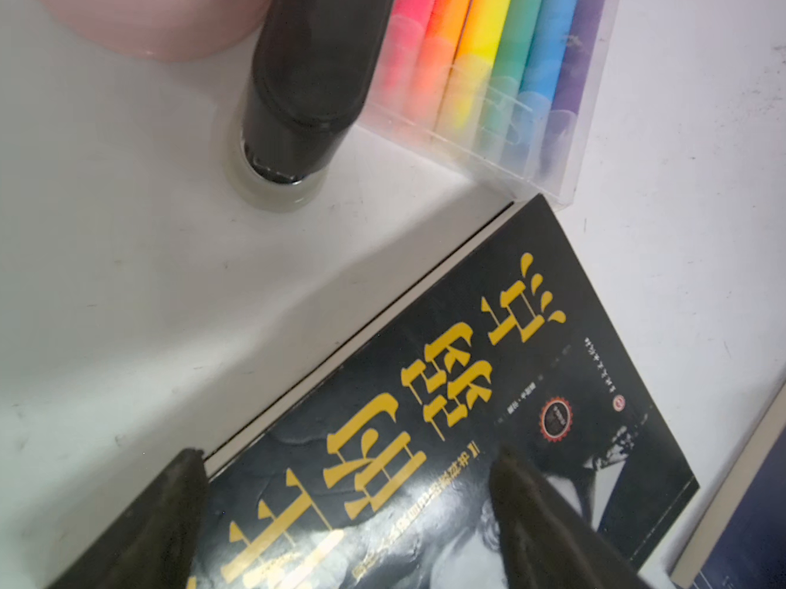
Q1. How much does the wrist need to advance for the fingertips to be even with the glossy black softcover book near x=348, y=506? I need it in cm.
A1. 1.9 centimeters.

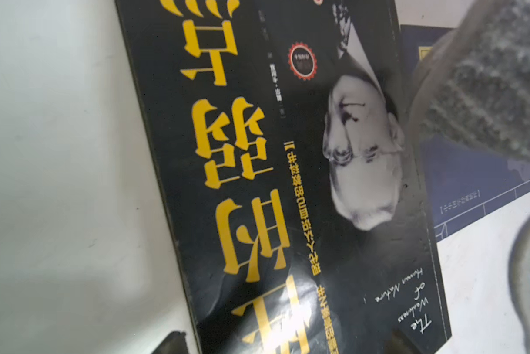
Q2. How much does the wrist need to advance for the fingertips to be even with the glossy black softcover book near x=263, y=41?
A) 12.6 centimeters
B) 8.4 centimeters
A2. B)

